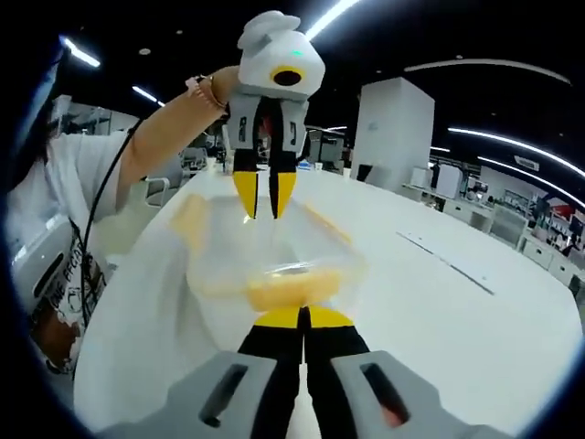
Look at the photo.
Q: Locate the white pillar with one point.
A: <393, 128>
